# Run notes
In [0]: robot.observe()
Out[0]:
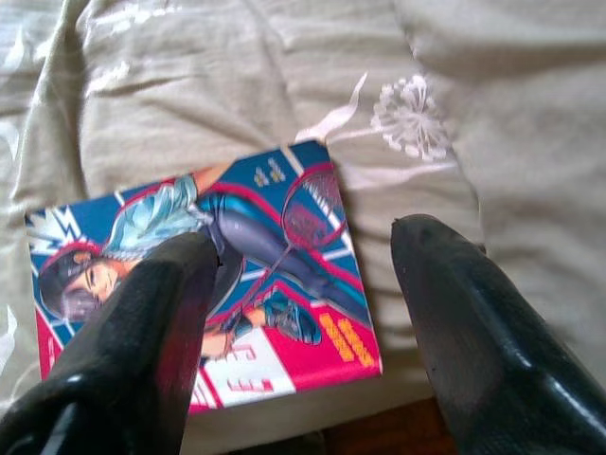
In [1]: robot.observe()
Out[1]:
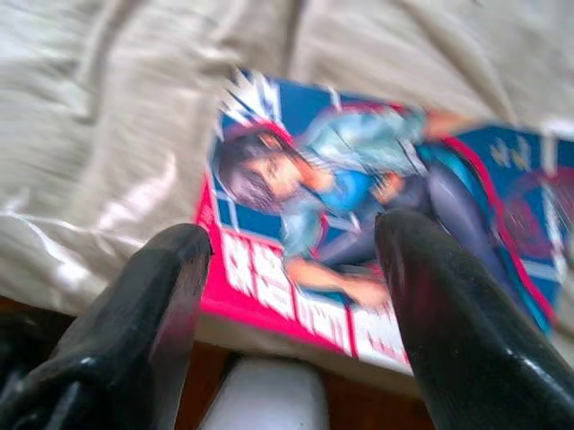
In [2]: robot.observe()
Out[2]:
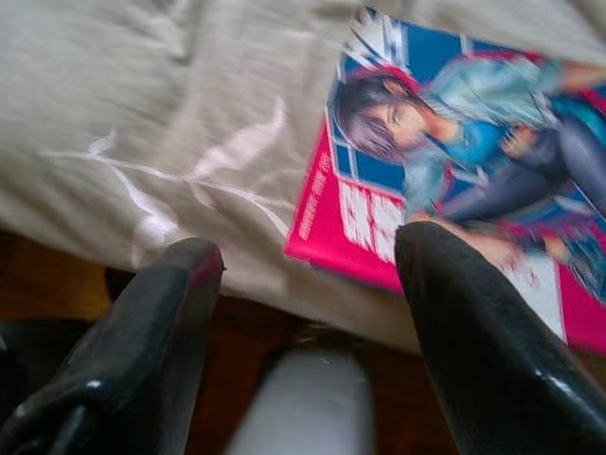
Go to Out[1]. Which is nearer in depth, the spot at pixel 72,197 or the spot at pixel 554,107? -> The spot at pixel 554,107
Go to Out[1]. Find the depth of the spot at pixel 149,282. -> Around 2.6 inches
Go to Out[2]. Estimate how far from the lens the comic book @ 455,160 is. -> Around 8.3 inches
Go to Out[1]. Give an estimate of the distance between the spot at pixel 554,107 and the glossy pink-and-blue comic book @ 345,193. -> Around 5.4 inches
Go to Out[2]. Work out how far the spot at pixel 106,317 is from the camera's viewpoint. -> Around 2.5 inches
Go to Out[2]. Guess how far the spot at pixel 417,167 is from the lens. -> Around 8.3 inches
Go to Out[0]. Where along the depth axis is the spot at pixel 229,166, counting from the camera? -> Around 9.7 inches
